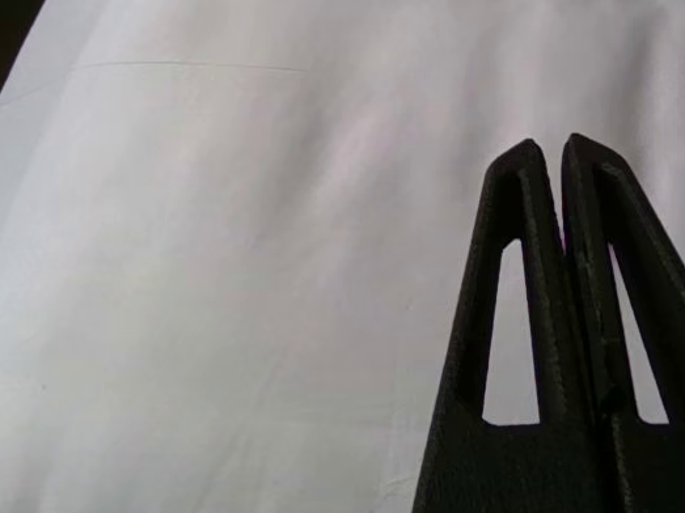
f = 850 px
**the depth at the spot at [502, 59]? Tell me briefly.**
About 34.9cm.

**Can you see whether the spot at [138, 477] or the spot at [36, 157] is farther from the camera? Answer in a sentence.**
The spot at [36, 157] is further away.

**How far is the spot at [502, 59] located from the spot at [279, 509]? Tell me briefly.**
Around 19.6cm.

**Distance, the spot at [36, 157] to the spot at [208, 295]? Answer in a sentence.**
I get 9.0cm.

